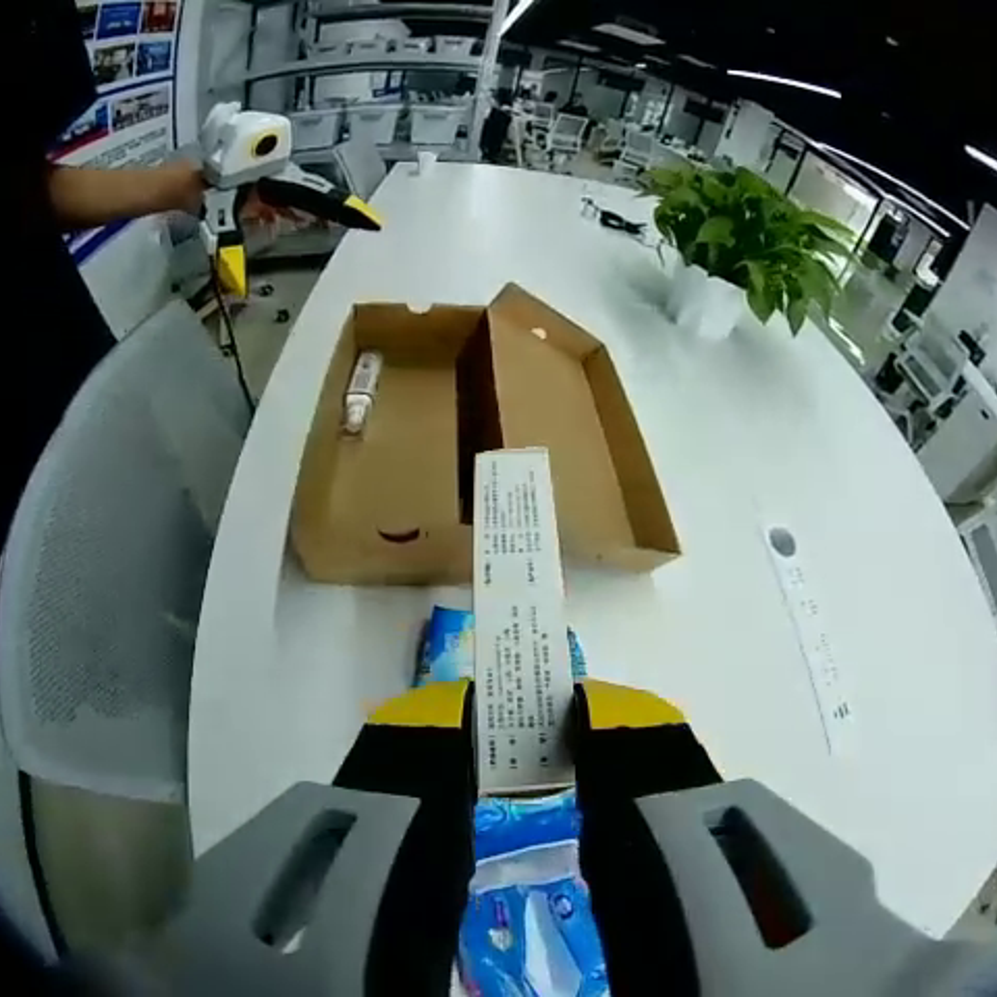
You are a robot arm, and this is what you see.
Determine the physical width of the narrow white printed carton. -> 2.7 cm
Tell me how far into the scene the shoe box sits, measured from the camera. -> 44.7 cm
From the camera's point of view, which is nearer: the narrow white printed carton or the small tube? -> the narrow white printed carton
